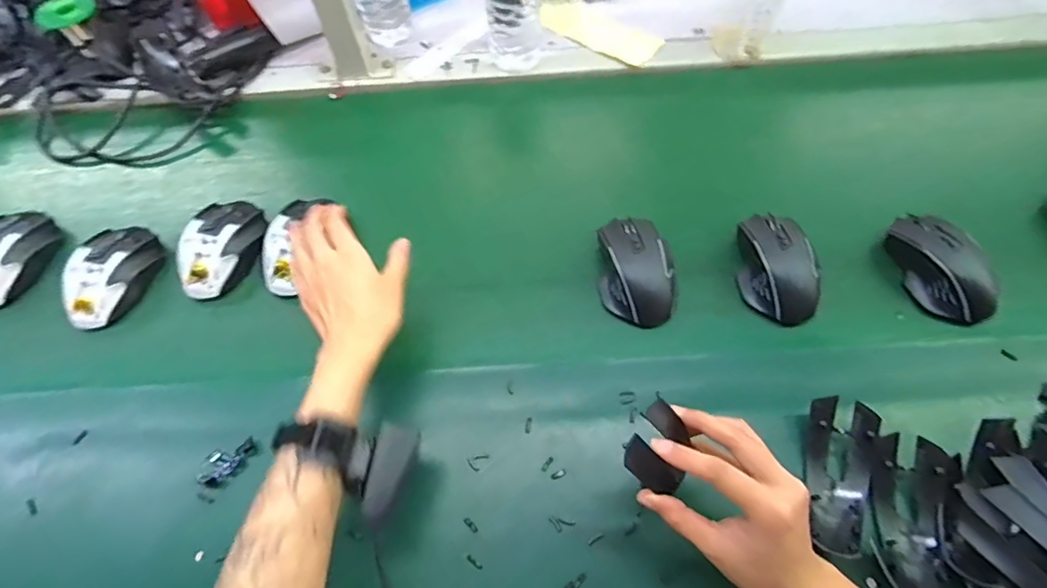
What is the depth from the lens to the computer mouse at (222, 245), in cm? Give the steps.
Edges: (214, 203), (214, 299)
Physical size parallel to the image plane ~ 10.1 cm
Size in pixels = 299 - 203 = 96 px
Focal length ~ 560 px
Distance = focal length * physical size / size in pixels = 560 * 10.1 / 96 = 58.9 cm
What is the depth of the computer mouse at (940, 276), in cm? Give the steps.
Edges: (915, 214), (971, 325)
Physical size parallel to the image plane ~ 11.8 cm
Size in pixels = sqrt((971 - 915)**2 + (325 - 214)**2) = 124 px
Distance = focal length * physical size / size in pixels = 560 * 11.8 / 124 = 53.3 cm
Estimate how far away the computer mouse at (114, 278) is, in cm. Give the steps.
Edges: (63, 269), (161, 268)
Physical size parallel to the image plane ~ 10.2 cm
Size in pixels = sqrt((161 - 63)**2 + (269 - 268)**2) = 98 px
Distance = focal length * physical size / size in pixels = 560 * 10.2 / 98 = 58.3 cm
